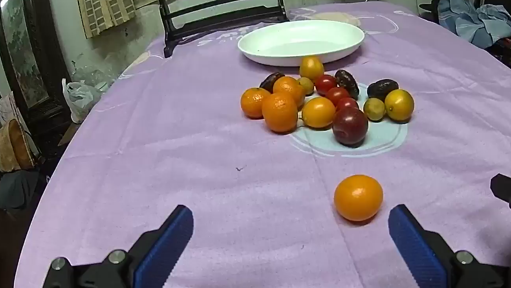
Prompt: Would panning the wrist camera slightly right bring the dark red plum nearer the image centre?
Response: yes

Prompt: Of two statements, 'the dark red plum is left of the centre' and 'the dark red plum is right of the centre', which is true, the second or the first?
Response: the second

